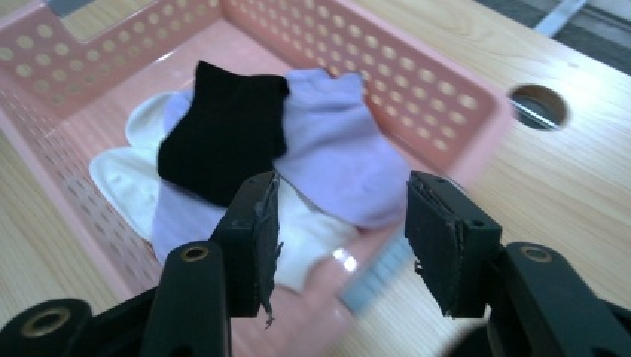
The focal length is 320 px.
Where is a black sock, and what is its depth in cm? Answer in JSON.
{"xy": [222, 146], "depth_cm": 22.0}
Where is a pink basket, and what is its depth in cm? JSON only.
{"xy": [75, 85], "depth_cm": 27.0}
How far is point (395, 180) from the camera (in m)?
0.238
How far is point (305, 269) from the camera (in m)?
0.214
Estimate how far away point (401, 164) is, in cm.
24.9
